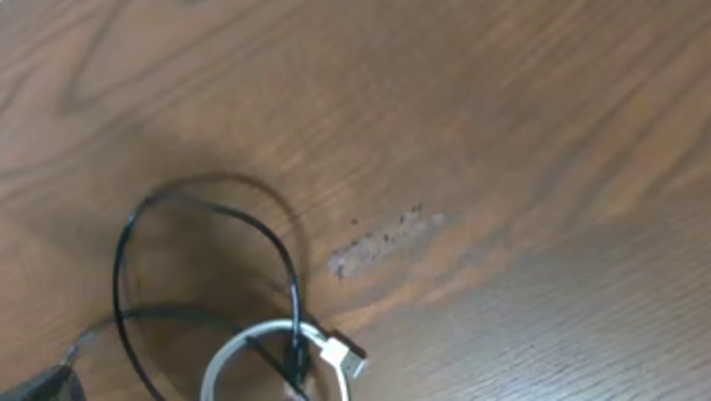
nearer of the spot at pixel <7, 188> and the spot at pixel <597, 391>	spot at pixel <597, 391>
measured depth of the spot at pixel <19, 113> (m)	0.528
the spot at pixel <655, 37> distance from lens (m)	0.332
depth order the spot at pixel <69, 196> vs the spot at pixel <403, 293> - farther	spot at pixel <69, 196>
depth to the spot at pixel <123, 297> (m)	0.494
direct distance the spot at pixel <7, 188>–the spot at pixel <655, 37> (m)	0.488
